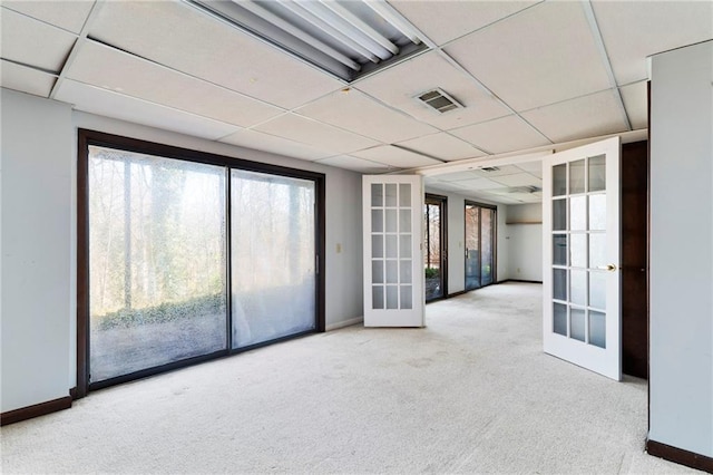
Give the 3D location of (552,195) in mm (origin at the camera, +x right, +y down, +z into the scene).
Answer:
(2056, -439, 3725)

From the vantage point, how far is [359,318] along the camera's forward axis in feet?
17.3

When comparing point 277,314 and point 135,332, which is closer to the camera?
point 135,332

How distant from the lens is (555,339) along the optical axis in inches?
146

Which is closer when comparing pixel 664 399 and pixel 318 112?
pixel 664 399

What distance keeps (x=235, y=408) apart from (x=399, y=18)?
8.84ft

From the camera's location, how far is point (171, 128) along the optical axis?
3.20 metres

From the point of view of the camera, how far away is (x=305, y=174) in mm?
4527

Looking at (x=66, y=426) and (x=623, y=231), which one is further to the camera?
(x=623, y=231)

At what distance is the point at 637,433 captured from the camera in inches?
89.3

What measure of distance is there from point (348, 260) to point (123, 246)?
111 inches

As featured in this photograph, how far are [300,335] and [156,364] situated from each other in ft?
5.43

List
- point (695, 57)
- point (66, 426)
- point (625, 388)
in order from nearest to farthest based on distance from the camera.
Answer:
point (695, 57) → point (66, 426) → point (625, 388)

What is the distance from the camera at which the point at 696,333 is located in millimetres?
1932

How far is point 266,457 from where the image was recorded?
2.04 meters

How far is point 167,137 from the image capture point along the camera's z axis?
10.8ft

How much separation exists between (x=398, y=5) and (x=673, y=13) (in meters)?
1.24

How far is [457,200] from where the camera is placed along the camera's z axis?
311 inches

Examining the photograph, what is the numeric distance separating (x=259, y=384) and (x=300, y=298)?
1590 millimetres

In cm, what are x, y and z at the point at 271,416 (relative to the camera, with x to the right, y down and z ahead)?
(-60, 126, 250)

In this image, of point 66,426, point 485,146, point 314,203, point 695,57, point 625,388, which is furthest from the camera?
point 314,203

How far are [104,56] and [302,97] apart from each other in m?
1.13

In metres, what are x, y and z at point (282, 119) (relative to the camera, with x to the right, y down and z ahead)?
(-0.61, -0.97, 2.93)
